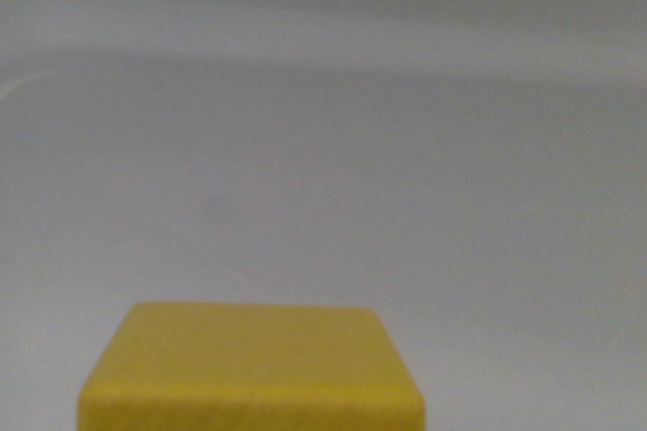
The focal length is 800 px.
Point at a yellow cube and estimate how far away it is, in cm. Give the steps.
Pixel: (210, 398)
Edges: (79, 398), (422, 398)
Span in pixels = 422 - 79 = 343 px
Real span ~ 4.2 cm
Distance from the camera = focal length * real span / span in pixels = 800 * 4.2 / 343 = 9.8 cm
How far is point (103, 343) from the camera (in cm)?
36.3
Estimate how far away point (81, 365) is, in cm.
36.4
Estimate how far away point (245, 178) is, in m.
0.356
